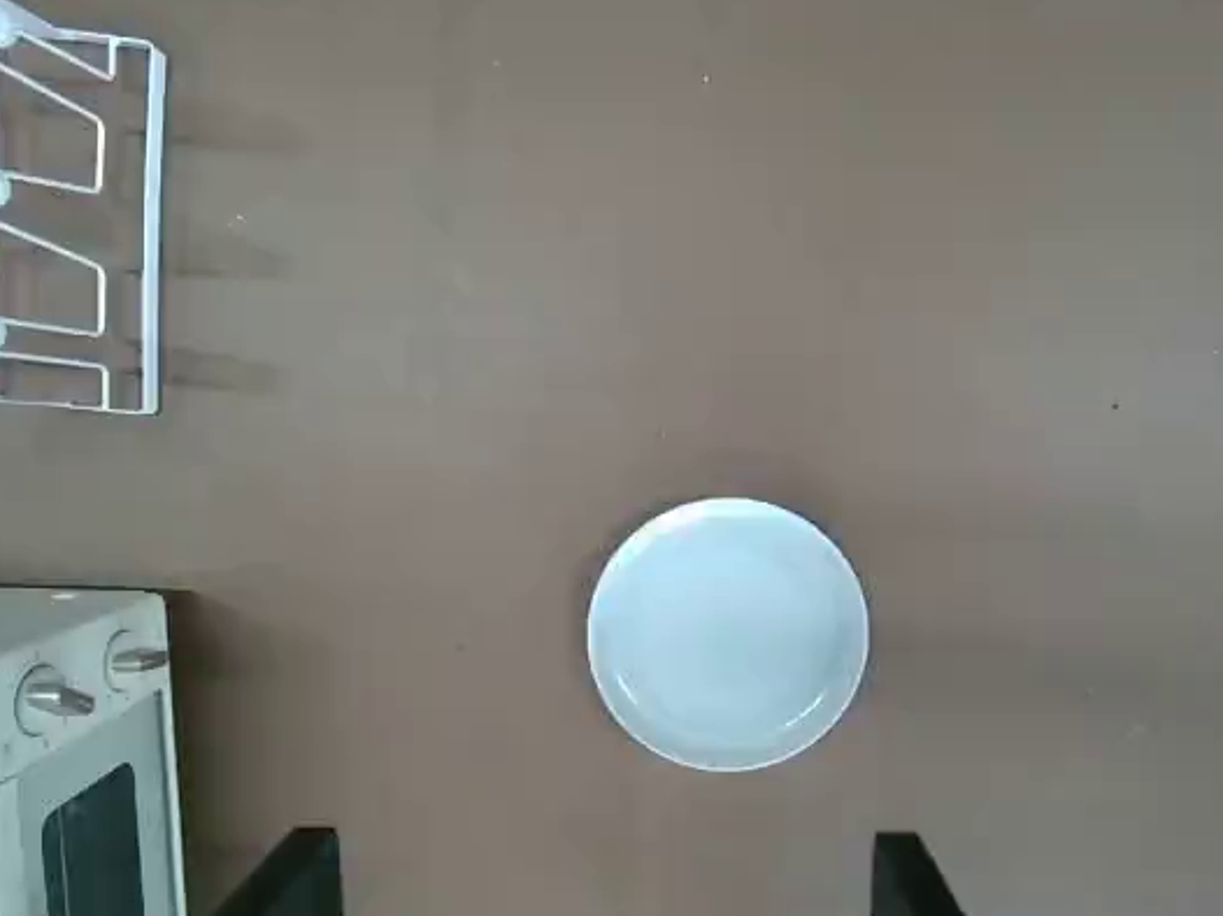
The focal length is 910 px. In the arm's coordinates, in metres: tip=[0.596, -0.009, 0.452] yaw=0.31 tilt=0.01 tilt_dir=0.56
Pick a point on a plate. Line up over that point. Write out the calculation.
Plate: at (726, 610)
Where the gripper would land: (653, 546)
Error right in the image ≈ 0.048 m
Error up in the image ≈ -0.044 m
Image right, in the arm's axes = (cos(yaw), sin(yaw)) = (cos(0.31), sin(0.31)) = (0.952, 0.305)
Image up, in the arm's axes = (-sin(yaw), cos(yaw)) = (-0.305, 0.952)
Move = error right * image right + error up * image up = 0.048 * (0.952, 0.305) + (-0.044) * (-0.305, 0.952) = (0.059, -0.027) m
New position = tip + move = (0.596, -0.009) + (0.059, -0.027) = (0.655, -0.036) m
Length of the move = sqrt(0.059^2 + (-0.027)^2) = 0.065 m
Already lined up (within 0.02 m)? 0.065 >= 0.02, so no
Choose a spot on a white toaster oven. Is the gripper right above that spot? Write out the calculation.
White toaster oven: at (43, 719)
Where the gripper would land: (653, 546)
Error right in the image ≈ -0.315 m
Error up in the image ≈ -0.071 m
Image right, in the arm's axes = (cos(yaw), sin(yaw)) = (cos(0.31), sin(0.31)) = (0.952, 0.305)
Image up, in the arm's axes = (-sin(yaw), cos(yaw)) = (-0.305, 0.952)
Move = error right * image right + error up * image up = -0.315 * (0.952, 0.305) + (-0.071) * (-0.305, 0.952) = (-0.278, -0.164) m
New position = tip + move = (0.596, -0.009) + (-0.278, -0.164) = (0.318, -0.173) m
Length of the move = sqrt((-0.278)^2 + (-0.164)^2) = 0.323 m
Lined up (within 0.02 m)? 0.323 >= 0.02, so no
